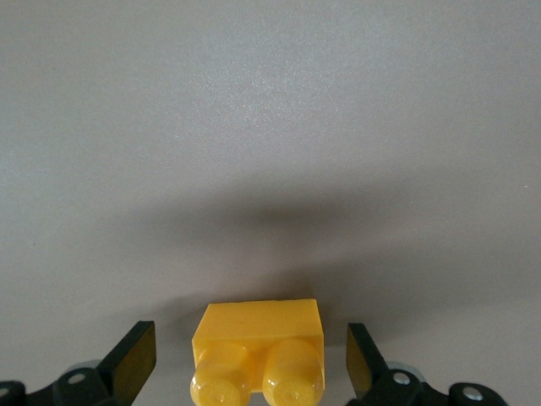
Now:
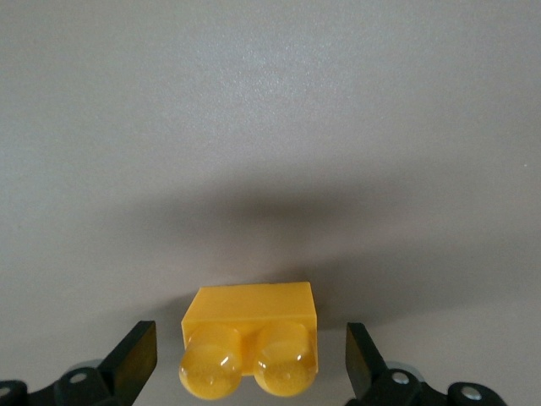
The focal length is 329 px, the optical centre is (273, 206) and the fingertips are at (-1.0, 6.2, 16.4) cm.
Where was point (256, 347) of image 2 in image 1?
[264, 364]
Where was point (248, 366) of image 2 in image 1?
[257, 383]
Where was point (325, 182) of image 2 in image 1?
[329, 191]
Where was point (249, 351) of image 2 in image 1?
[258, 367]
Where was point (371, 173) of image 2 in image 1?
[373, 180]
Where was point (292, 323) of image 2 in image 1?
[299, 341]
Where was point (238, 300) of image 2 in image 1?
[246, 317]
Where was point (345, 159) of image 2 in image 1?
[347, 167]
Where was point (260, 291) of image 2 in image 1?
[268, 308]
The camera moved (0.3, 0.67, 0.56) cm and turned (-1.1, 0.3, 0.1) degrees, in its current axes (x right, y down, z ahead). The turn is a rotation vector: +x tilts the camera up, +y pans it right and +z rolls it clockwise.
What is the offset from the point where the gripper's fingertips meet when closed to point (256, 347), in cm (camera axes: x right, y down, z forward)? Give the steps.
Match in image 1: (264, 364)
Lens distortion: small
Corrected for the turn = (264, 364) rotated by (1.1, -0.3, -0.1) degrees = (263, 356)
Disparity in y = 356 - 347 = 9 px, too small to triangulate
Depth ≈ 14.4 cm
Right of the camera = (x - centre x) * depth / focal length = (256 - 273) * 14.4 / 329 = -0.7 cm
Down from the camera = (y - centre y) * depth / focal length = (347 - 206) * 14.4 / 329 = 6.2 cm
From the fingertips = (right, down, depth) - fingertips = (-0.7, 6.2, 14.4) - (-1.0, 6.2, 16.4) = (0.3, 0.0, -2.0) cm
If I closed now, would that point be between the fingertips? yes
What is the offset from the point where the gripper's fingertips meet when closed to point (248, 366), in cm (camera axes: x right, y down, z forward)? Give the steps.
Match in image 1: (257, 383)
Lens distortion: small
Corrected for the turn = (257, 383) rotated by (1.1, -0.3, -0.1) degrees = (256, 375)
Disparity in y = 375 - 366 = 9 px, too small to triangulate
Depth ≈ 14.6 cm
Right of the camera = (x - centre x) * depth / focal length = (248 - 273) * 14.6 / 329 = -1.1 cm
Down from the camera = (y - centre y) * depth / focal length = (366 - 206) * 14.6 / 329 = 7.1 cm
From the fingertips = (right, down, depth) - fingertips = (-1.1, 7.1, 14.6) - (-1.0, 6.2, 16.4) = (-0.1, 0.9, -1.8) cm
If I closed now, would that point be between the fingertips? yes
